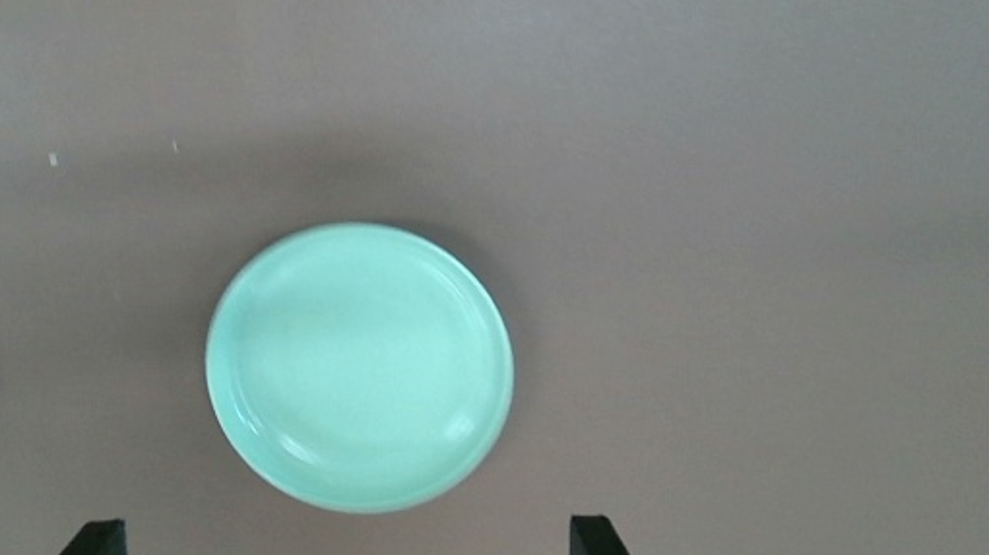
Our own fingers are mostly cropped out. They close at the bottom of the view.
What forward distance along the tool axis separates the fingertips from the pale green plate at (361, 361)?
Roughly 34.1cm.
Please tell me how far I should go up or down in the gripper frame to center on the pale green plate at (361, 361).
5.1cm down.
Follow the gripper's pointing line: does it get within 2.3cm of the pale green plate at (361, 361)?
Nope.
